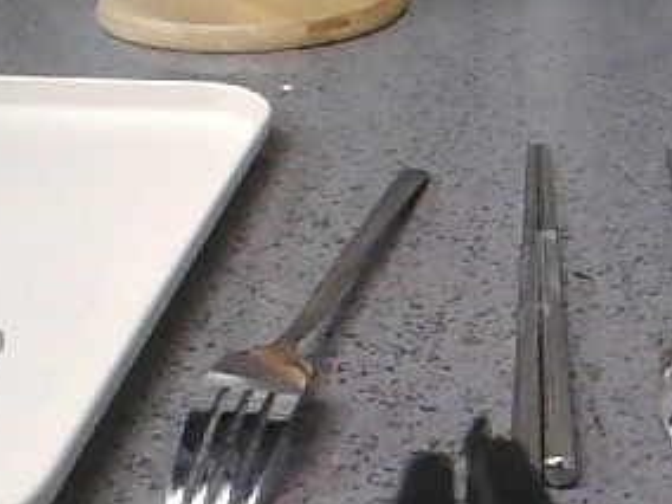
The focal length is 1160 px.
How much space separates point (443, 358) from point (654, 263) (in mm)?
79

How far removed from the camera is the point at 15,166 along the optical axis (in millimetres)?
415

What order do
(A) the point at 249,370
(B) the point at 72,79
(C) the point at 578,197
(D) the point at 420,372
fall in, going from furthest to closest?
1. (B) the point at 72,79
2. (C) the point at 578,197
3. (D) the point at 420,372
4. (A) the point at 249,370

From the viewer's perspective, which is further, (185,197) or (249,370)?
(185,197)

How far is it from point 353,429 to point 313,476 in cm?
1.9

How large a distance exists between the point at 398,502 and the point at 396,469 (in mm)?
160

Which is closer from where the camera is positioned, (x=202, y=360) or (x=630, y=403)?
(x=630, y=403)

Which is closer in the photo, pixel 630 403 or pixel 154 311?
pixel 630 403

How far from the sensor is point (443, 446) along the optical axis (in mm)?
265

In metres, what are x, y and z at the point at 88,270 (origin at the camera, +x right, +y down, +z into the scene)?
(-0.071, 0.005, 0.345)

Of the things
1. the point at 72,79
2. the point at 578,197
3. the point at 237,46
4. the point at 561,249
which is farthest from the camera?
the point at 237,46

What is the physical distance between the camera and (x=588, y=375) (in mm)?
286

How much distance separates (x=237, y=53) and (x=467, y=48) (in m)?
0.103

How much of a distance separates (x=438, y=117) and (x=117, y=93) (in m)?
0.122

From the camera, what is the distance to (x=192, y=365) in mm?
300

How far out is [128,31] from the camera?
1.778ft

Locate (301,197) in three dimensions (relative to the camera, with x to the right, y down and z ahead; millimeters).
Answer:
(-11, -18, 386)

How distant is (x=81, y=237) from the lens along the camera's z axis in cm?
36.5

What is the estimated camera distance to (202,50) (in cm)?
52.7

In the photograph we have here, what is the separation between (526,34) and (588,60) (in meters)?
0.047

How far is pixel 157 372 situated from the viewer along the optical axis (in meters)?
0.299

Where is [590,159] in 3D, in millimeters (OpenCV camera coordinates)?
(90, -33, 404)

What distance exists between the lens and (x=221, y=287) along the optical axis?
1.100 feet
